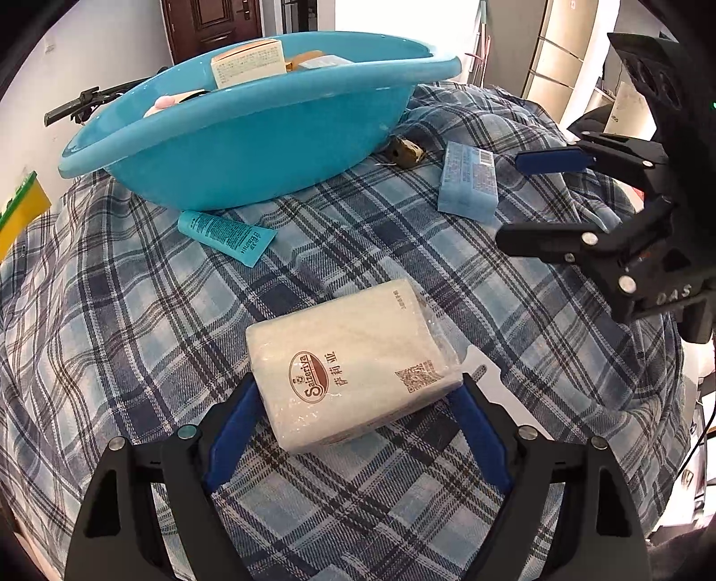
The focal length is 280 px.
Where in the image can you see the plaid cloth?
[112, 322]

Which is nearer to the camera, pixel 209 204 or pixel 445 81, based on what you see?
pixel 209 204

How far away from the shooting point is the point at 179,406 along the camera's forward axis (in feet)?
0.349

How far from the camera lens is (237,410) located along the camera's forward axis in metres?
0.084

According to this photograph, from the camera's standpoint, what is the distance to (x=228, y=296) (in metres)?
0.140

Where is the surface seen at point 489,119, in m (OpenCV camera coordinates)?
(0.119, -0.166, 0.188)

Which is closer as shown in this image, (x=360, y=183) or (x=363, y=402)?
(x=363, y=402)

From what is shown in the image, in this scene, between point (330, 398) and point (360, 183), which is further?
point (360, 183)

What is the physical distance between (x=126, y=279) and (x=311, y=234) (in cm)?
13.7

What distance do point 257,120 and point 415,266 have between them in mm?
113

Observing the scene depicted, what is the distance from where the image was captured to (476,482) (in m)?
0.098

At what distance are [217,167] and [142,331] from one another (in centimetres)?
10.2

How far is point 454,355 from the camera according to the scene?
10.5 cm

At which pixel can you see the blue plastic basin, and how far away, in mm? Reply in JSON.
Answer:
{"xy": [251, 148], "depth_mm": 110}

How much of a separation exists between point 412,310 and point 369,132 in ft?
0.382

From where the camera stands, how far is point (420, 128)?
0.643ft

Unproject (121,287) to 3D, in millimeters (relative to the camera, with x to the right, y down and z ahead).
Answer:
(-162, -10, 137)

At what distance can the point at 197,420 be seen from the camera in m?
0.105

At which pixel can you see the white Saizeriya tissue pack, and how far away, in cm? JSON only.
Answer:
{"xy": [354, 362], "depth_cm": 10.1}

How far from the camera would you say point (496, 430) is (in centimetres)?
7.1
